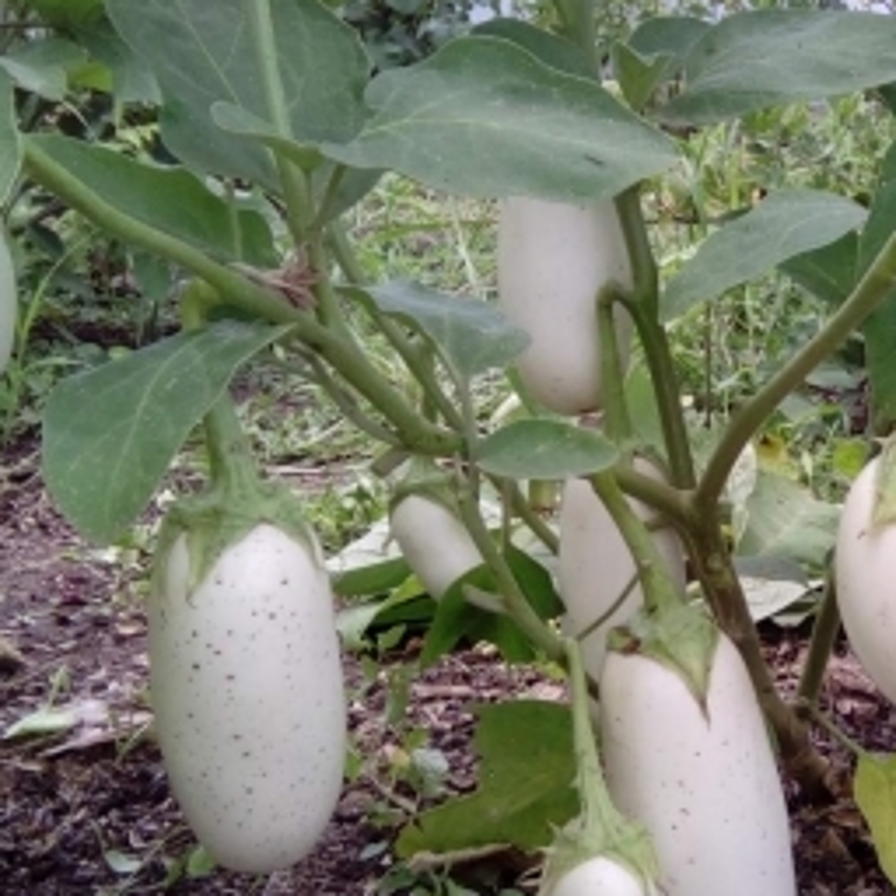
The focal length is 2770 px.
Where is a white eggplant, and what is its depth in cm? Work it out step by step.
Position in the image: (250, 694)
Edges: (236, 540), (264, 873)
Size in the image = sqrt((264 - 236)^2 + (873 - 540)^2) = 334 px
True size: about 11.6 cm
Depth = focal length * true size / size in the image = 2770 * 11.6 / 334 = 96.2 cm
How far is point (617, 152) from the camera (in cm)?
90.3
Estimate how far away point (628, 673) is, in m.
1.052
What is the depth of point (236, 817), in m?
0.973
